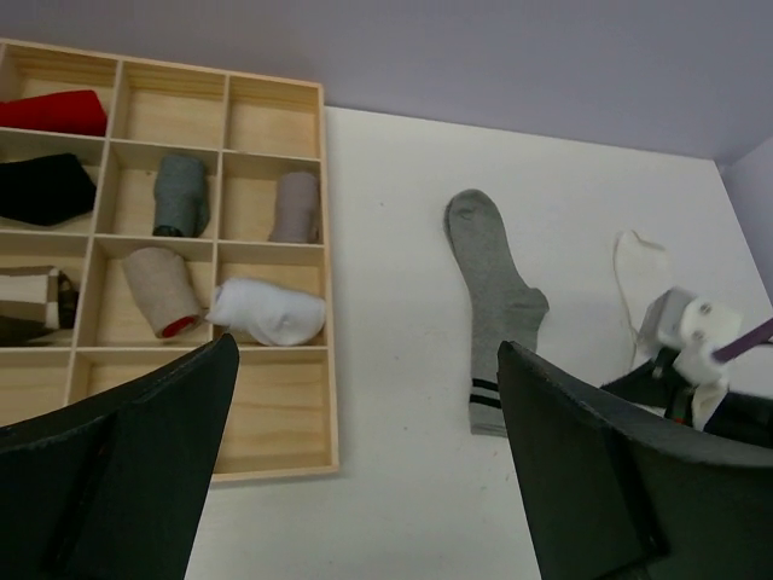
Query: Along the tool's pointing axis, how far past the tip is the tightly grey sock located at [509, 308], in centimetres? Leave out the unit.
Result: 26.9
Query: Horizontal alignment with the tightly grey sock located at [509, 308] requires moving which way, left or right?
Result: right
